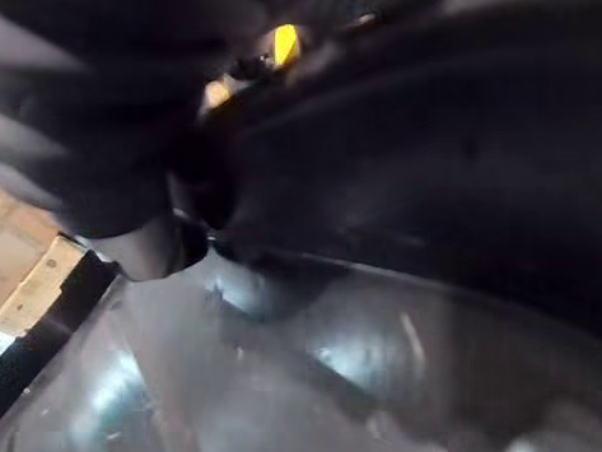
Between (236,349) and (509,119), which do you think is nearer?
(509,119)

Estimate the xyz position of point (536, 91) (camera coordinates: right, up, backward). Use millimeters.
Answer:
(37, 21, -72)

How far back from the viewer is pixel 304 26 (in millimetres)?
67

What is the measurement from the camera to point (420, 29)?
7.2 cm

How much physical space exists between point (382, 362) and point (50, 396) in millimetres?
159

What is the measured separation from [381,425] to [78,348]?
145 mm

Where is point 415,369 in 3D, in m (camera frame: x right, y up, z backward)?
(0.026, -0.033, -0.094)

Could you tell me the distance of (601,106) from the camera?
0.07 meters

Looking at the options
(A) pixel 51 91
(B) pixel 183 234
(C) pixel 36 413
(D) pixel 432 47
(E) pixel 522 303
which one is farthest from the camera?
(C) pixel 36 413

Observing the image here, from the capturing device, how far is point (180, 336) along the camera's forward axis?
0.14 meters

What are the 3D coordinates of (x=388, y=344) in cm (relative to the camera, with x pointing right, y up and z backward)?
(2.1, -2.9, -9.9)

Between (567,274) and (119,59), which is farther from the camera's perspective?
(567,274)

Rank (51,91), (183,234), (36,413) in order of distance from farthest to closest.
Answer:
(36,413), (183,234), (51,91)

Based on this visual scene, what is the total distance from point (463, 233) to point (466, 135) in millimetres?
22

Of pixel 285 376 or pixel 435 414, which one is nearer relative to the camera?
pixel 435 414

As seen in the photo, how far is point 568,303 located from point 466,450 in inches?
1.43

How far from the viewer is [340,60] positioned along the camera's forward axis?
77 millimetres

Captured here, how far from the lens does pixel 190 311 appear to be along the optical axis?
140mm

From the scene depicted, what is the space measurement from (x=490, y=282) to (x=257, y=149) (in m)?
0.06

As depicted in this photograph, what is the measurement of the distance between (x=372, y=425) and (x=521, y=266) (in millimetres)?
48

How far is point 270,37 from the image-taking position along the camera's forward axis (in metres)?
0.10

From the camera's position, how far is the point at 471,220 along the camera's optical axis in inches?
3.47

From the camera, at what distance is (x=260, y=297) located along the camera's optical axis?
0.12 meters
